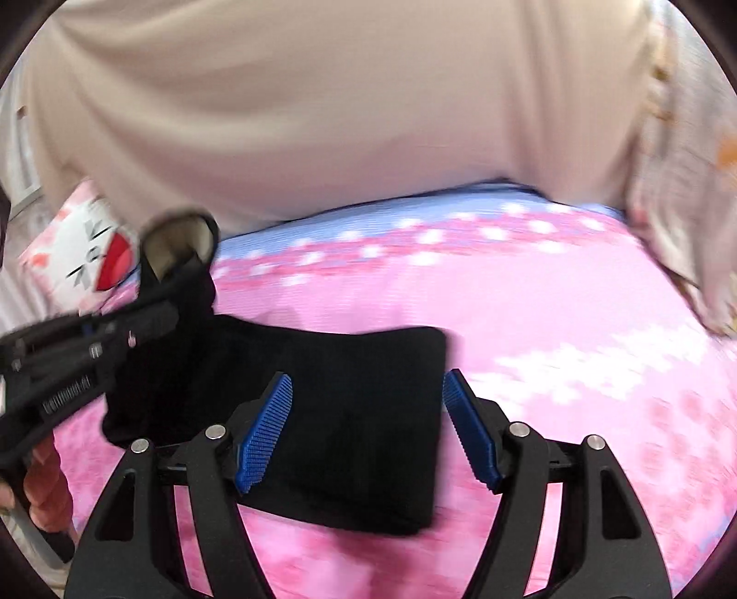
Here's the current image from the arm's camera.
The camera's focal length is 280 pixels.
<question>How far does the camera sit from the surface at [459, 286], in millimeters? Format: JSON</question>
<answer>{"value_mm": 299}</answer>
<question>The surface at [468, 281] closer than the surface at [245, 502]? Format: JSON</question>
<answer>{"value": false}</answer>
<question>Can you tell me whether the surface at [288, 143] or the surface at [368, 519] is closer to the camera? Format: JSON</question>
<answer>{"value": "surface at [368, 519]"}</answer>
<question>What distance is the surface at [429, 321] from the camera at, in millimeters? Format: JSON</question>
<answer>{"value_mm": 270}</answer>
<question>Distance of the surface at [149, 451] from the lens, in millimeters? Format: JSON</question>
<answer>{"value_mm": 58}</answer>
